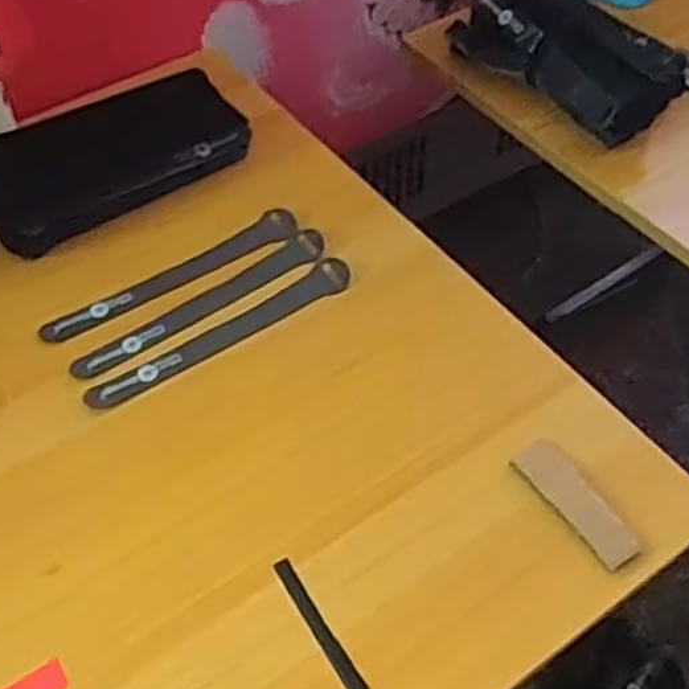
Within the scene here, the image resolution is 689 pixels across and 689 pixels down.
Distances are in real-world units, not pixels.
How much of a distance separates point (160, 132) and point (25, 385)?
0.764ft

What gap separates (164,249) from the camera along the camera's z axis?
631 mm

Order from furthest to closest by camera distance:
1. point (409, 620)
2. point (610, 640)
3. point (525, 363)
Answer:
point (610, 640) → point (525, 363) → point (409, 620)

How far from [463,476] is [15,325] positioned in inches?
12.69

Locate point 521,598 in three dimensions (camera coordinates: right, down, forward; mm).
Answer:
(96, 137, 466)

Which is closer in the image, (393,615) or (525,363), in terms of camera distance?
(393,615)

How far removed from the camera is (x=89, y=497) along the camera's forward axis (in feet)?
1.669

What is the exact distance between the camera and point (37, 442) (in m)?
0.532

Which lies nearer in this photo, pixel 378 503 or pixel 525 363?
pixel 378 503

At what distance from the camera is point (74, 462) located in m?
0.523

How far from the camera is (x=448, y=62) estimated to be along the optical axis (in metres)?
0.823

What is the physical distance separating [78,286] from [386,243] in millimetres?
224

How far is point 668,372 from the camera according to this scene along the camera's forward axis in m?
1.051

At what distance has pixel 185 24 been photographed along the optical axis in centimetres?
77.0

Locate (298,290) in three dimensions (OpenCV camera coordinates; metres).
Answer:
(-0.033, -0.038, 0.603)

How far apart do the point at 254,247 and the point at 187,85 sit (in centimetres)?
16.9

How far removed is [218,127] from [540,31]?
302 mm

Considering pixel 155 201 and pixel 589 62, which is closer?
pixel 155 201

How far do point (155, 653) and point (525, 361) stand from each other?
286 millimetres

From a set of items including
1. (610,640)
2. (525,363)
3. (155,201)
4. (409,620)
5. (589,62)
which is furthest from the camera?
(610,640)

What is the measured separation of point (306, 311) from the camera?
1.941 ft

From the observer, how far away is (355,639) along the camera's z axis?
0.456 metres

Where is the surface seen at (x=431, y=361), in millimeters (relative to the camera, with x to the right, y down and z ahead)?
(57, 11, 566)
